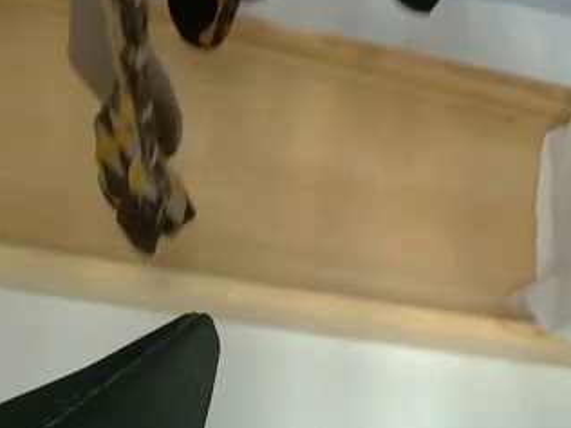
<question>Calculate the distance from the spot at (521, 329) to the spot at (80, 311). Measure in mm. Roughly is fine.</question>
<answer>316 mm.</answer>
<question>Calculate the distance from the spot at (46, 289) to the spot at (145, 396). Measure in mm. Roughly is fine.</question>
<answer>421 mm.</answer>
<question>Calculate the distance from the spot at (6, 336) to the spot at (109, 289). Measure in mm. Roughly is fine.</question>
<answer>80 mm.</answer>
<question>Give me the range from the camera to the spot at (521, 329). Measure in mm. Roughly is fine.</question>
<answer>494 mm.</answer>
